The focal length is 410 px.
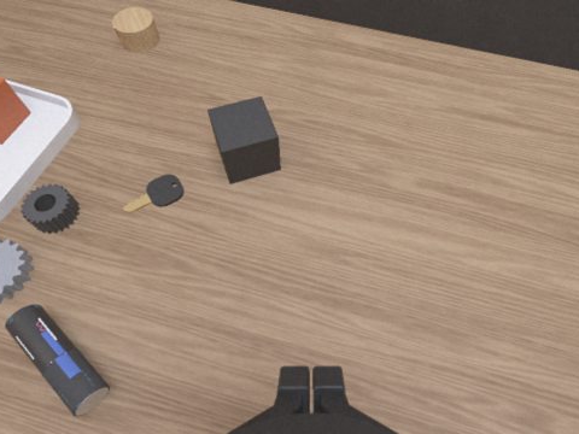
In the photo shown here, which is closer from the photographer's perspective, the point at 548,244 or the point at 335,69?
the point at 548,244

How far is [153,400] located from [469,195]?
255mm

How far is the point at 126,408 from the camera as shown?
9.54 inches

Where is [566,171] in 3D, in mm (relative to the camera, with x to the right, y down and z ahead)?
(219, -36, 314)

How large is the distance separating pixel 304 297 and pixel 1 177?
241mm

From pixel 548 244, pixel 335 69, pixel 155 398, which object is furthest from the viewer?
pixel 335 69

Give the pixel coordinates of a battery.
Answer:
[57,359]

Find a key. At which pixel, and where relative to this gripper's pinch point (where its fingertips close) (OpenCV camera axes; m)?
[158,193], offset (-0.103, -0.082, 0.159)

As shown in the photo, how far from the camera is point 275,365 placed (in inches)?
9.88

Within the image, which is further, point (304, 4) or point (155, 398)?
point (304, 4)

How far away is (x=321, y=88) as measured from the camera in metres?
0.361

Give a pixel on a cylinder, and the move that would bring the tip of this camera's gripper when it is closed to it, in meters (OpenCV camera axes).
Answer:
(136, 29), offset (-0.141, -0.228, 0.220)

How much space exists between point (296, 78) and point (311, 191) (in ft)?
0.388

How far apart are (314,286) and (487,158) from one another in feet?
0.578

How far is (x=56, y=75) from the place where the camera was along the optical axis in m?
0.374

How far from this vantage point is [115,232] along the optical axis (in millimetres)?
298

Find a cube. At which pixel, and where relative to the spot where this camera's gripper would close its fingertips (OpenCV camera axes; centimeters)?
(245, 139), offset (-3.8, -11.7, 13.4)

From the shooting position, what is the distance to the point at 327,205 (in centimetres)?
30.4

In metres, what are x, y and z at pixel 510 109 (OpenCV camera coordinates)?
(0.191, -0.093, 0.347)

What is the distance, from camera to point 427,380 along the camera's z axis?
0.244m

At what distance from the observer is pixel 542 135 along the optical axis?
0.332 meters
